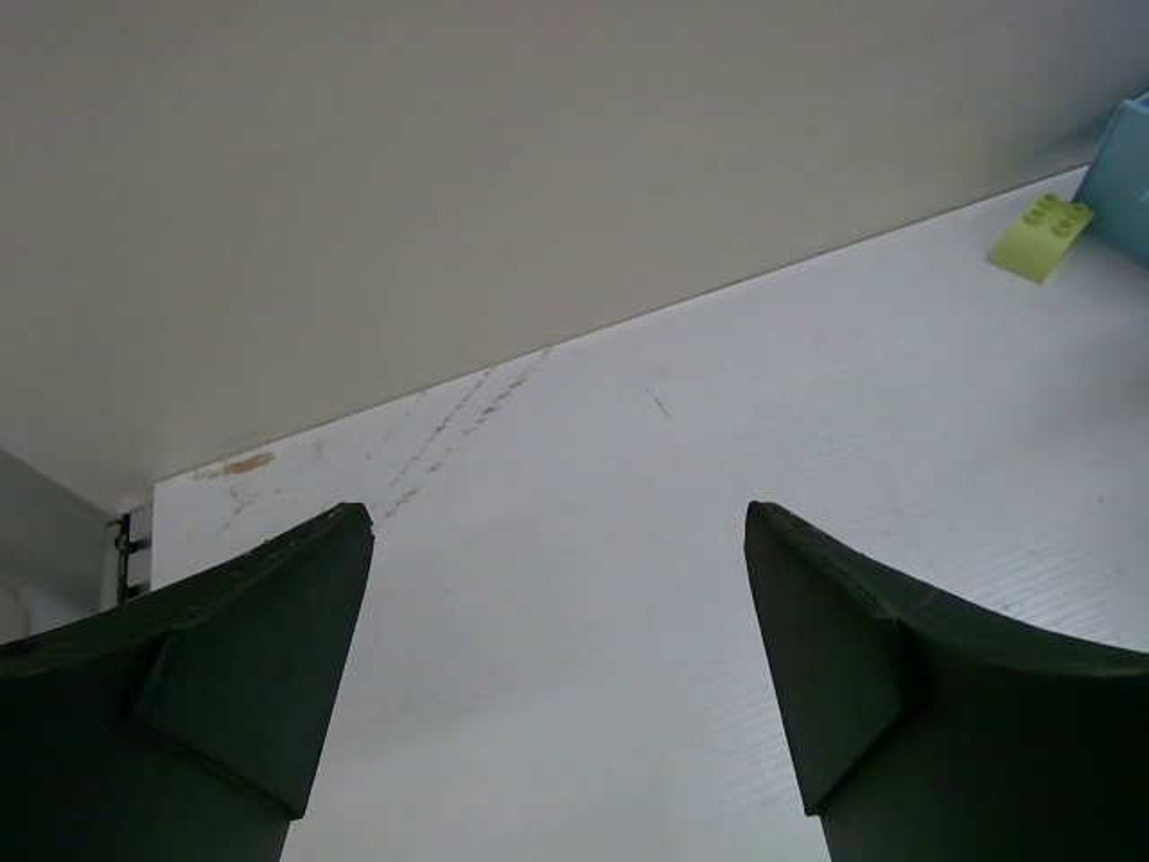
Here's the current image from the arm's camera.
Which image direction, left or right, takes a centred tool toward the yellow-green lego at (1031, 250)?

Right

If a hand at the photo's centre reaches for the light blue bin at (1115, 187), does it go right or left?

Right

